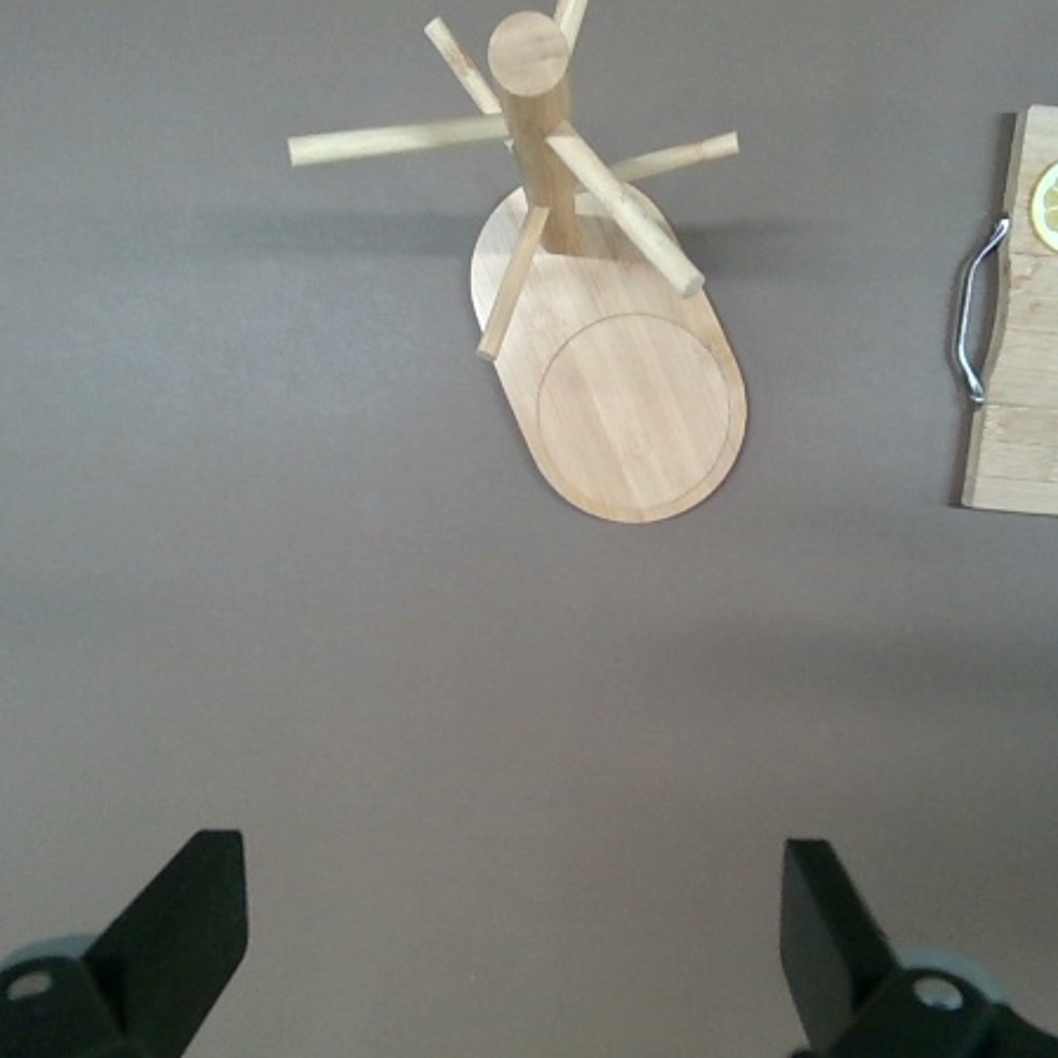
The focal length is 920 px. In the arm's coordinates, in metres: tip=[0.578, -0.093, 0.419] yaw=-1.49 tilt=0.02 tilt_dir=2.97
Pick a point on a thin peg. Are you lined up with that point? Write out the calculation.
Thin peg: at (656, 248)
Where the gripper would land: (560, 569)
Gap right in the picture ≈ 0.040 m
Gap up in the picture ≈ 0.141 m
Picture right, in the arm's axes = (cos(yaw), sin(yaw)) = (cos(-1.49), sin(-1.49)) = (0.081, -0.997)
Picture up, in the arm's axes = (-sin(yaw), cos(yaw)) = (0.997, 0.081)
Move = gap right · picture right + gap up · picture up = 0.040 · (0.081, -0.997) + 0.141 · (0.997, 0.081) = (0.144, -0.028) m
Target = tip + move = (0.578, -0.093) + (0.144, -0.028) = (0.722, -0.121) m
Distance to move = √(0.144² + (-0.028)²) = 0.147 m
Lined up (within 0.02 m)? 0.147 ≥ 0.02, so no
